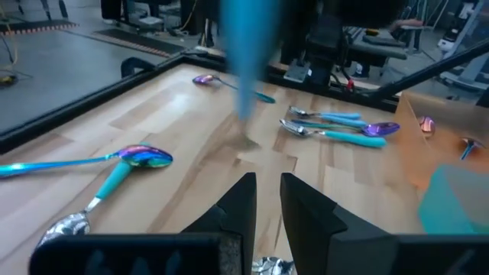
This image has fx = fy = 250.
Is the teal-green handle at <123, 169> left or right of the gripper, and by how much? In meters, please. left by 0.165
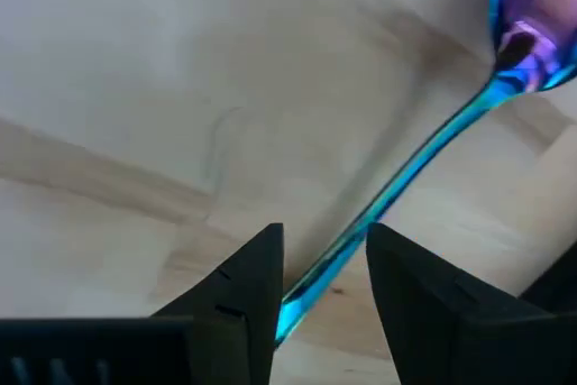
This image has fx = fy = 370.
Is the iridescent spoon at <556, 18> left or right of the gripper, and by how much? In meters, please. right by 0.058
